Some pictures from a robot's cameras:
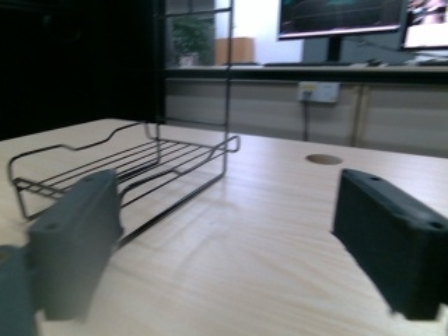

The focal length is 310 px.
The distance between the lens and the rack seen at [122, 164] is 16.2 inches.
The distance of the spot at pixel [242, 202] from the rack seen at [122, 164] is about 7.5 inches.
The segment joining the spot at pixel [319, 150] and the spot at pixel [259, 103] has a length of 41.8 inches.
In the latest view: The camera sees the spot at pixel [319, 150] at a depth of 18.9 inches.
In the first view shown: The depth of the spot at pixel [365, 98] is 50.8 inches.
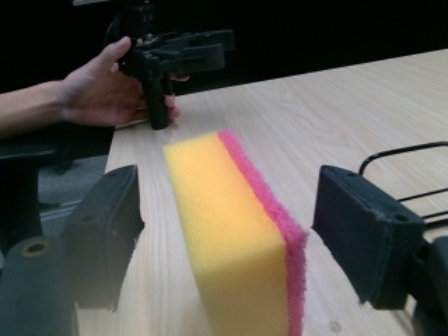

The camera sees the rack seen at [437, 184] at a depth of 10.2 inches.
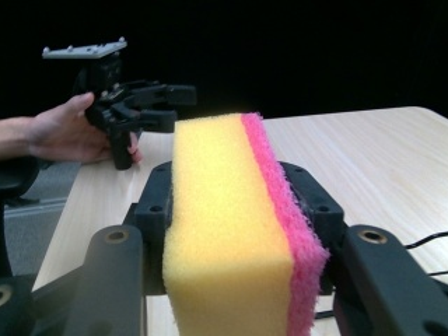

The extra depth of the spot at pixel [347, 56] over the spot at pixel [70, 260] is 32.3 inches.
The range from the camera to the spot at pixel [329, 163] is 16.8 inches.
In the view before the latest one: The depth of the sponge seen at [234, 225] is 3.4 inches.
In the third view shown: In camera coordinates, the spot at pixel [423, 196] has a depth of 14.4 inches.
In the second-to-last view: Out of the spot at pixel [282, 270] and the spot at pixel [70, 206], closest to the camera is the spot at pixel [282, 270].
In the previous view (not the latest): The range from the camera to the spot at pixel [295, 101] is 16.9 inches.
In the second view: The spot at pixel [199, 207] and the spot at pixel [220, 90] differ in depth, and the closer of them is the spot at pixel [199, 207].
